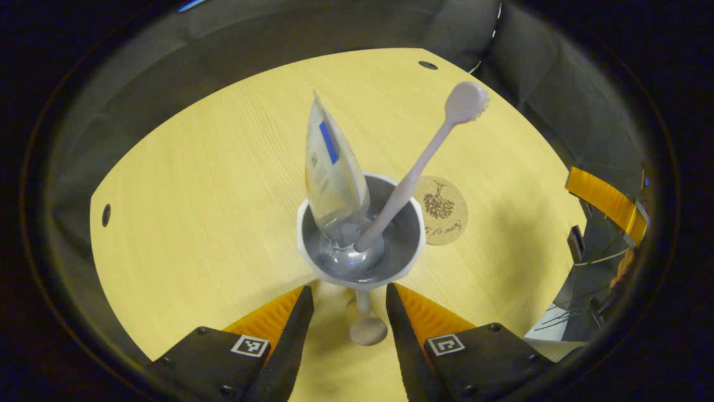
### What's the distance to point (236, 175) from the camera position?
Maybe 239 mm.

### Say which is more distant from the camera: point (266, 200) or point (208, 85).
Point (208, 85) is deeper.

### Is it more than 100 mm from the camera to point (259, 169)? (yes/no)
Yes.

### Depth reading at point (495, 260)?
The camera is 228 mm from point (495, 260).

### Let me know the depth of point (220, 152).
Somewhere near 252 mm.

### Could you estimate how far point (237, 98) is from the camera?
304 mm from the camera.

